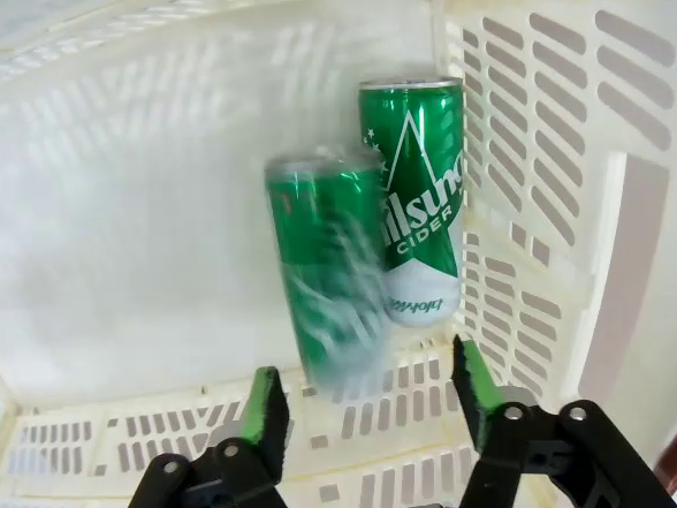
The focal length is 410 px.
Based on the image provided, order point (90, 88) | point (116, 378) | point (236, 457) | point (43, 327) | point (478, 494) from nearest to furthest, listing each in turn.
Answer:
point (478, 494) → point (236, 457) → point (90, 88) → point (43, 327) → point (116, 378)

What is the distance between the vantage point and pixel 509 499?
0.069 meters

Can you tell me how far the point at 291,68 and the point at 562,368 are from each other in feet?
0.644

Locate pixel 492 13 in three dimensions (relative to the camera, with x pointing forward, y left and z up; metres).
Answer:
(0.155, -0.067, 0.108)

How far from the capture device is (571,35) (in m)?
0.111

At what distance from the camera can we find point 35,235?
0.706 ft

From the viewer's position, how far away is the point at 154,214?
22.7 centimetres

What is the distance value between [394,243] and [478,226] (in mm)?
48

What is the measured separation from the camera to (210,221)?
0.235 m

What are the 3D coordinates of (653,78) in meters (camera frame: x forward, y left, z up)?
(0.083, -0.084, 0.049)

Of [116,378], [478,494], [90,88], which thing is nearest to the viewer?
[478,494]

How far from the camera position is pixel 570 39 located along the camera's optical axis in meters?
0.113

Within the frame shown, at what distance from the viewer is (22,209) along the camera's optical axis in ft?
0.678

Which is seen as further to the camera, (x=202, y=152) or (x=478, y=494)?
(x=202, y=152)

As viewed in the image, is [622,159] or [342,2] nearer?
[622,159]

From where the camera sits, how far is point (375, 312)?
0.217 metres

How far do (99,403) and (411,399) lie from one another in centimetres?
23.6

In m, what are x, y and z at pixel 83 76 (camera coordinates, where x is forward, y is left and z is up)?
(0.186, 0.141, 0.099)

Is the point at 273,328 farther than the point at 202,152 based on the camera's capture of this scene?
Yes

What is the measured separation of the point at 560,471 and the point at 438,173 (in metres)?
0.141

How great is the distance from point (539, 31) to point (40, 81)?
9.80 inches

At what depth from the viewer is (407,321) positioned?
23.2 cm

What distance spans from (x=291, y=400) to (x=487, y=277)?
0.496 feet
